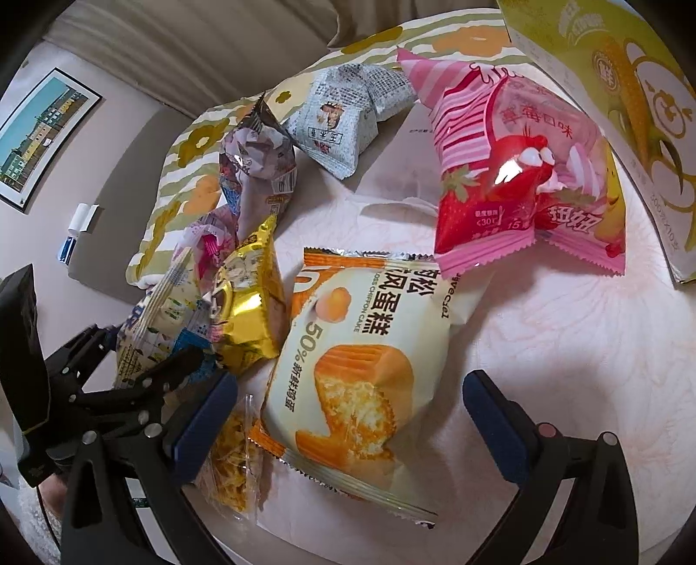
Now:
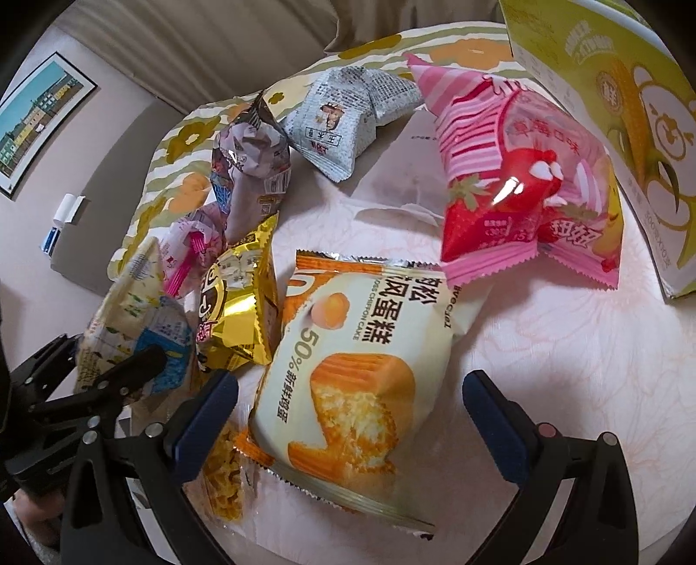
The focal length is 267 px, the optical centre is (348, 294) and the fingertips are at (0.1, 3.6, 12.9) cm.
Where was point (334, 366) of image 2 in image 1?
[335, 357]
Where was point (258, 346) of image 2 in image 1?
[266, 341]
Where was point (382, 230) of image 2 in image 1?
[387, 225]
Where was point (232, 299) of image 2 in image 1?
[240, 299]
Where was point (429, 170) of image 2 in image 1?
[427, 163]
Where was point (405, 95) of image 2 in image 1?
[403, 89]
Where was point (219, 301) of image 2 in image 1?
[228, 301]
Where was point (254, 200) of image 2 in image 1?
[262, 201]
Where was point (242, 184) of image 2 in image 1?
[249, 187]
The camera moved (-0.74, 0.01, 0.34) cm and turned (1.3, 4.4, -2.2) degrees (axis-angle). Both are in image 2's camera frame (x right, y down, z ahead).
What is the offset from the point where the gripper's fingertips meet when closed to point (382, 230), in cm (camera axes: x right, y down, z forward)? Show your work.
In image 1: (387, 225)
Lens distortion: small
Corrected for the turn = (387, 225) rotated by (-1.3, -4.4, 2.2) degrees = (369, 233)
Parallax in x = 369 - 382 = -13 px
Pixels from centre = 369 - 348 = 21 px
Depth = (focal length * move right - pixels from centre * move ahead) / parallax = (267 * (-0.74) - 21 * 0.34) / (-13) = (-197.58 - 7.14) / (-13) = -204.72 / (-13) = 15.7 cm
Right of the camera = (x - centre x) * depth / focal length = (382 - 348) * 15.7 / 267 = 2.0 cm
Down from the camera = (y - centre y) * depth / focal length = (230 - 294) * 15.7 / 267 = -3.8 cm
Offset = (right, down, depth) - fingertips = (2.0, -3.8, 15.7) - (0.1, 3.6, 12.9) = (1.9, -7.4, 2.8) cm
Between the fingers? no
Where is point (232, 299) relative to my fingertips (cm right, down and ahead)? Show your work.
In image 1: (240, 299)
Lens distortion: too large to triangulate
Depth by eye: about 13.0 cm
Right of the camera: about -6.0 cm
Down from the camera: about 0.3 cm
Offset = (right, down, depth) - fingertips = (-6.0, 0.3, 13.0) - (0.1, 3.6, 12.9) = (-6.1, -3.3, 0.1) cm
Between the fingers? no
